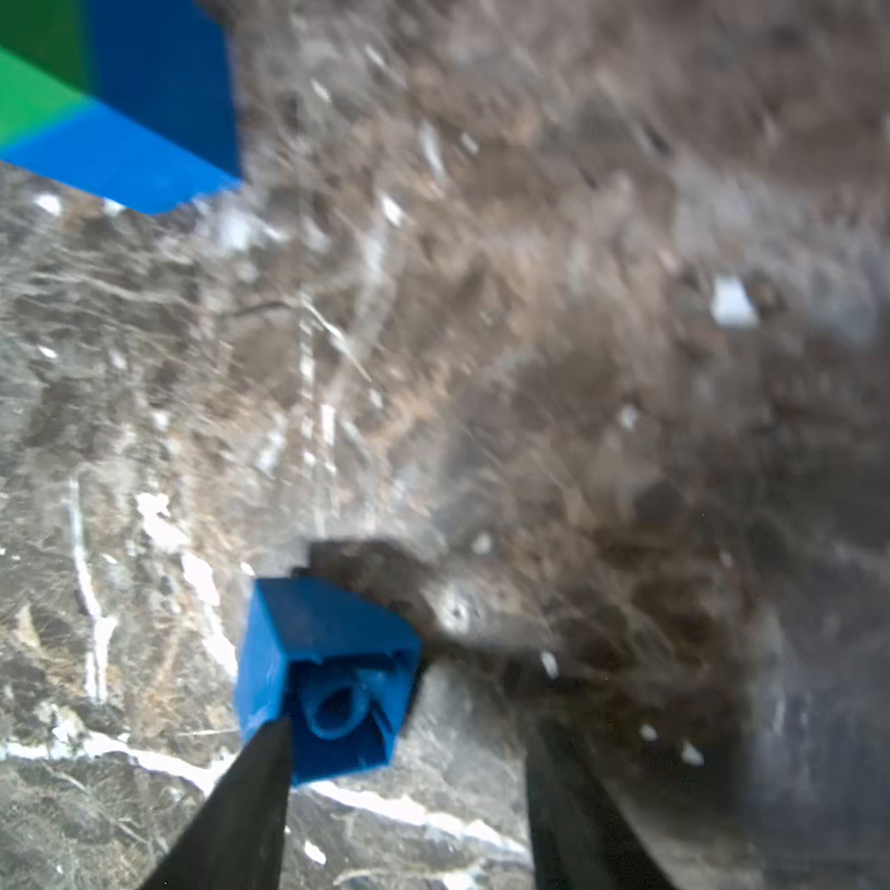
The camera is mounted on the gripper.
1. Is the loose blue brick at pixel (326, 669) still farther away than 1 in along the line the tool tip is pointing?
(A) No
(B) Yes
(A)
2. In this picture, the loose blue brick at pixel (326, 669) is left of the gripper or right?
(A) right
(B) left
(B)
